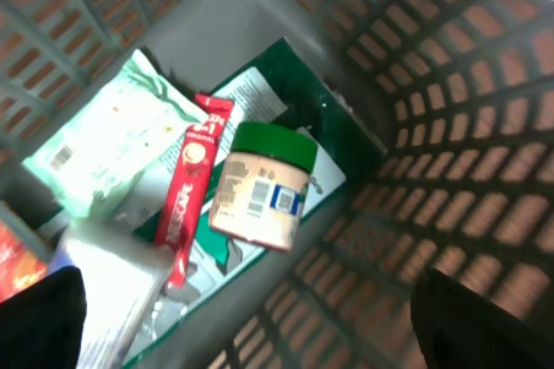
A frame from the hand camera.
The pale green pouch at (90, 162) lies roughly 25.3cm from the fingertips.
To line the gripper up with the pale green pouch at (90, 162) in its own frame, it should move 12.3cm to the left and 7.6cm down.
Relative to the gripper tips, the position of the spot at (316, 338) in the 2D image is lower.
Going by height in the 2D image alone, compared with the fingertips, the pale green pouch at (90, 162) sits higher.
